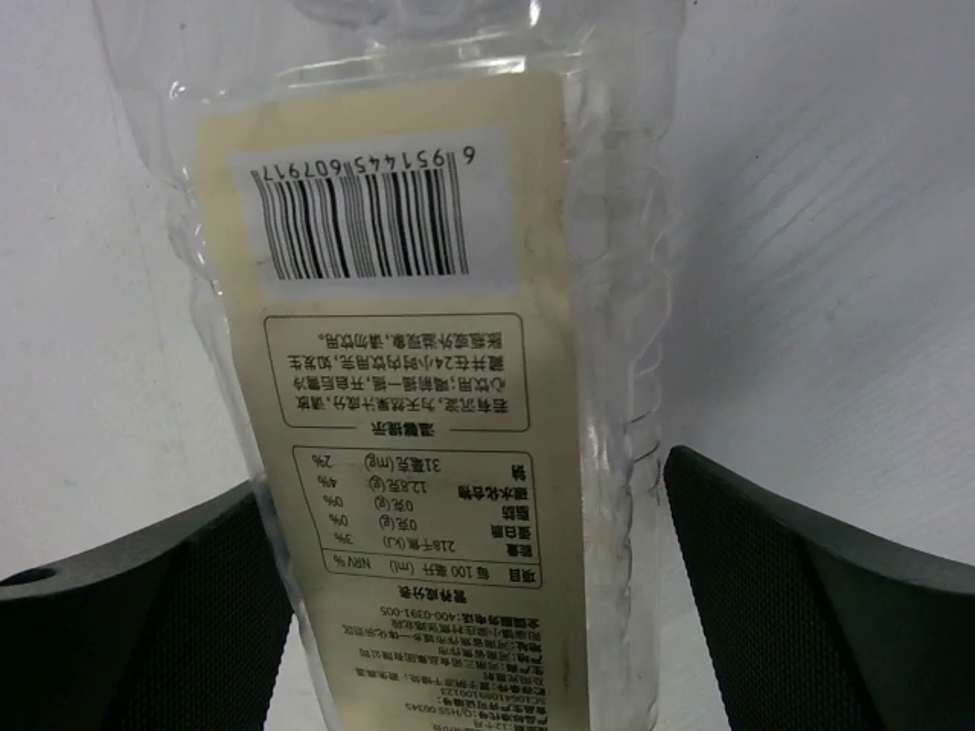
distance from fingertips to the pale-yellow label at pixel (412, 305)? Tell me briefly. Answer: Something like 7.7 centimeters.
